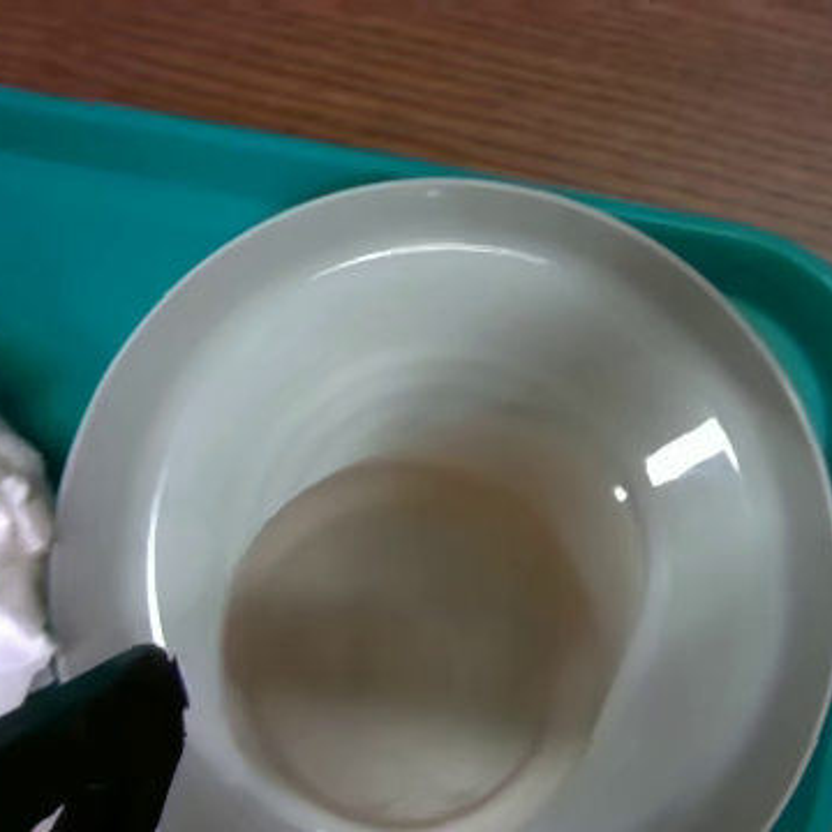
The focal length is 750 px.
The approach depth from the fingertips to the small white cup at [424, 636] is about 3.0 inches.
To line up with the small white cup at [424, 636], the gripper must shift left.
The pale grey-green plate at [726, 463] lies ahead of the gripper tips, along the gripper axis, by 3.4 inches.
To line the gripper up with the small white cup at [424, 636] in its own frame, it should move 1.1 inches to the left and 2.3 inches down.
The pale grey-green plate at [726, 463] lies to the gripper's right.
